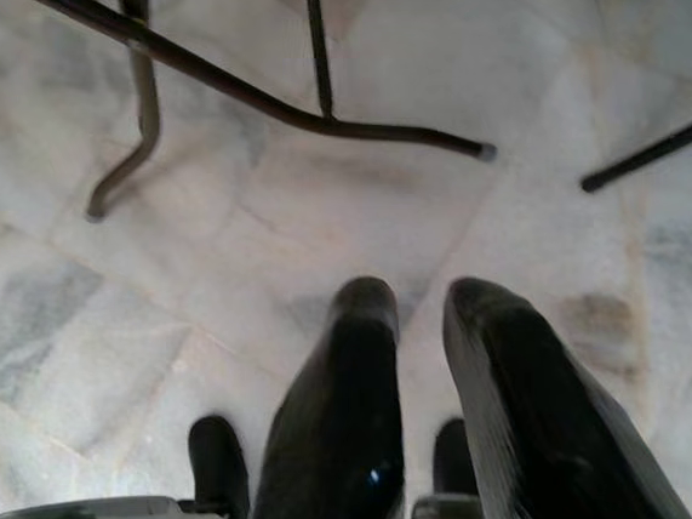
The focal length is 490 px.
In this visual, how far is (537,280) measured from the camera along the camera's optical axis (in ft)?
2.13

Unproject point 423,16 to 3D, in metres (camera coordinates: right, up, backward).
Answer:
(0.129, 0.403, -0.815)

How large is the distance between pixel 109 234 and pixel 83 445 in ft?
1.05

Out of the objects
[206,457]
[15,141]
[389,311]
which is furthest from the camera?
[15,141]

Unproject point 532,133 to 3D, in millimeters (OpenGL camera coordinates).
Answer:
(267, 179, -695)

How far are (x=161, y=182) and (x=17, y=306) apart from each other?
309 millimetres

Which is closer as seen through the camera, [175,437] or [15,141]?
[175,437]

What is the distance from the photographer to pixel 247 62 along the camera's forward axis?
83.1cm

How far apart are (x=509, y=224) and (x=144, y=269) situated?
1.800 feet

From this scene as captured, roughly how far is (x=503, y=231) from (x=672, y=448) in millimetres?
337

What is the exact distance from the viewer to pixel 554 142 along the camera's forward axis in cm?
68.5

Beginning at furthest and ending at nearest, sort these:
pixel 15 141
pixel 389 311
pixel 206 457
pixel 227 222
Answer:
1. pixel 15 141
2. pixel 227 222
3. pixel 206 457
4. pixel 389 311

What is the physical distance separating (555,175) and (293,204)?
1.232ft

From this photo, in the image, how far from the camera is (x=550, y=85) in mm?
712

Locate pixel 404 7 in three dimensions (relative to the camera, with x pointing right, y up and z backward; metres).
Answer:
(0.099, 0.423, -0.828)

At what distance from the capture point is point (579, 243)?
649 millimetres

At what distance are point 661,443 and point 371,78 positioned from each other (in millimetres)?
649

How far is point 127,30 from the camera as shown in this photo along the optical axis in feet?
1.41

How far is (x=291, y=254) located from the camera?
718mm

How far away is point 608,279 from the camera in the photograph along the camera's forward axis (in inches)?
24.94

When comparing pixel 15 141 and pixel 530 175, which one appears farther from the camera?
pixel 15 141

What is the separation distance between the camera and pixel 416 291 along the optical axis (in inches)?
26.49

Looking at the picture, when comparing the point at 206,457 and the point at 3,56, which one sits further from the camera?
the point at 3,56
